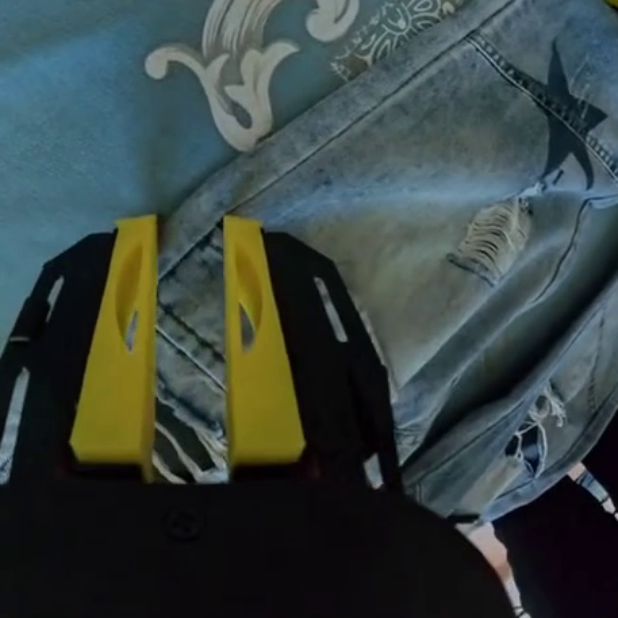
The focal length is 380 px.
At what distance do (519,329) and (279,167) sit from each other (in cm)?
28.3

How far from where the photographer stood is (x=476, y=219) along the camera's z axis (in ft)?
0.876

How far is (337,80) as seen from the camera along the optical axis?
191 mm

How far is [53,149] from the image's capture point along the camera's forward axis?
0.148 meters

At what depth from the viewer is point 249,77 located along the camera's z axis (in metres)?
0.172

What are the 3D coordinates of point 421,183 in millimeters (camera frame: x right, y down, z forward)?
(74, -75, 234)

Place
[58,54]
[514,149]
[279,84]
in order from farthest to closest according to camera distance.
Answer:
[514,149], [279,84], [58,54]

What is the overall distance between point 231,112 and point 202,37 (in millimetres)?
43

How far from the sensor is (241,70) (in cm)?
16.9

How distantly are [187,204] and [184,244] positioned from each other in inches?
0.81

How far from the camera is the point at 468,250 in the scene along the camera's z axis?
27.0cm

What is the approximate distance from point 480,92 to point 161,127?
0.214 m

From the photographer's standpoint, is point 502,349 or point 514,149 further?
point 502,349

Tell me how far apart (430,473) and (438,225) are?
0.732ft

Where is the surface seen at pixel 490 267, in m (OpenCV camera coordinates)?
(0.136, -0.026, 0.277)

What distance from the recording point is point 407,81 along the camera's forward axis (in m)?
0.204

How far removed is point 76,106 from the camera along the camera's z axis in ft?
0.472

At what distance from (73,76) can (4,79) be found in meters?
0.038

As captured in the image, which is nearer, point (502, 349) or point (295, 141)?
point (295, 141)

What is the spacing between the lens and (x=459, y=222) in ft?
0.857

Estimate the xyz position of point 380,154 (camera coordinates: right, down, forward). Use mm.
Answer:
(46, -87, 214)

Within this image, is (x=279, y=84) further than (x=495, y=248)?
No

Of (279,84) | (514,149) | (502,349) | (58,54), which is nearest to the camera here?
(58,54)
